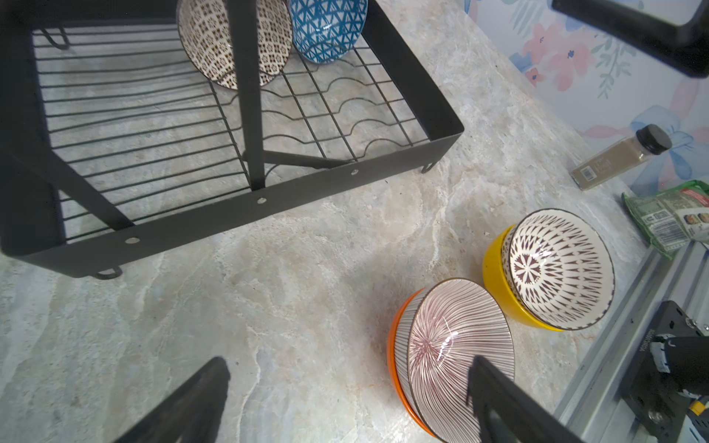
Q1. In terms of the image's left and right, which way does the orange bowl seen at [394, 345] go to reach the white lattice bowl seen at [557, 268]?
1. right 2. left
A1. 1

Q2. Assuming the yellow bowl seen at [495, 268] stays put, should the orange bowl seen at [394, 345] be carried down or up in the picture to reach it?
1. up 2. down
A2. 1

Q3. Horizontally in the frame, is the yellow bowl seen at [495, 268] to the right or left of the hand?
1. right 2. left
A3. 1

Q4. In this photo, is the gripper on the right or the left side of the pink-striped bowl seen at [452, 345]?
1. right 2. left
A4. 2

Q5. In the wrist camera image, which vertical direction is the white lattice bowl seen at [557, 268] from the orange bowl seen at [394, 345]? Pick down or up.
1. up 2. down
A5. 1

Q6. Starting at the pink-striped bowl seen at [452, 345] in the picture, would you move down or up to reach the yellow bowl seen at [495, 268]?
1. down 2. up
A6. 2

